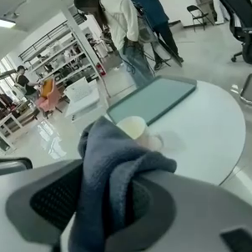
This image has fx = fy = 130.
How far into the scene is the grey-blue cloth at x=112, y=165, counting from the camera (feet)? The depth is 0.3 feet.
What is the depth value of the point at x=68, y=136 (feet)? The point at x=68, y=136 sits about 6.6 feet away.
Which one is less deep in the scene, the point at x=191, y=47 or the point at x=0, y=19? Looks like the point at x=0, y=19.
